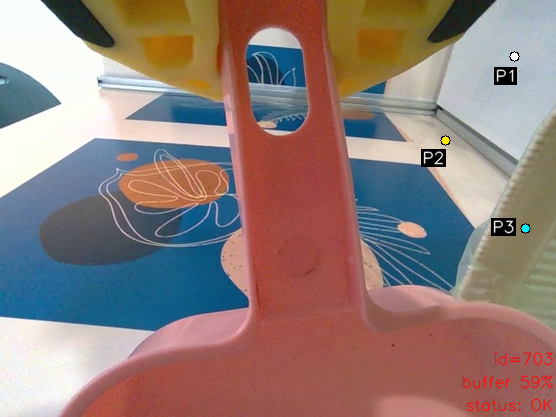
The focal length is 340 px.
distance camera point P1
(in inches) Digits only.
23.4

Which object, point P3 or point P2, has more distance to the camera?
point P2

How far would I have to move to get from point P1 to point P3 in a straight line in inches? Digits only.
25.1

